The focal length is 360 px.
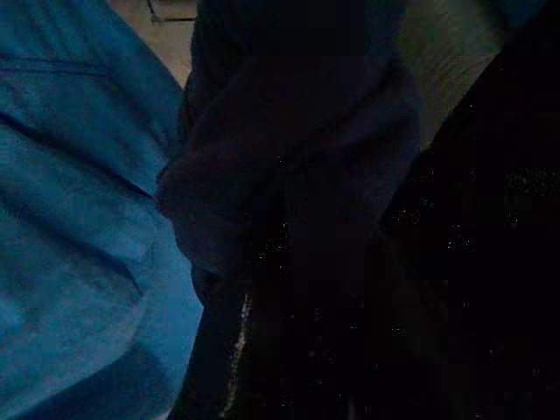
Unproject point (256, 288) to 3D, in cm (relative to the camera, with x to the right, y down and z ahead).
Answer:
(-0.4, 1.4, 6.1)

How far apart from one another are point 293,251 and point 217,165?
2.3cm

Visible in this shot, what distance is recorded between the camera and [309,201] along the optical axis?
6.4 centimetres

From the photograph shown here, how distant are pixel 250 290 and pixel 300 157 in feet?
0.090

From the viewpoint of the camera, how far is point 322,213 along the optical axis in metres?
0.064

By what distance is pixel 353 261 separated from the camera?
0.061m

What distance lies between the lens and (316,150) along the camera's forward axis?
0.232ft

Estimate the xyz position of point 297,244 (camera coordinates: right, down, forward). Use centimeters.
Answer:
(0.3, 0.7, 6.4)

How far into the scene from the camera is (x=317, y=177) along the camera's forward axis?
0.065m

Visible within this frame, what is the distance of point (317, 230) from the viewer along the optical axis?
63mm

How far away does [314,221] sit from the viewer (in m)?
0.064

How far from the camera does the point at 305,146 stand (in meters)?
0.070

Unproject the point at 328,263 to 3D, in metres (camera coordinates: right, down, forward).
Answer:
(0.008, 0.010, 0.061)

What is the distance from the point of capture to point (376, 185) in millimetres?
79
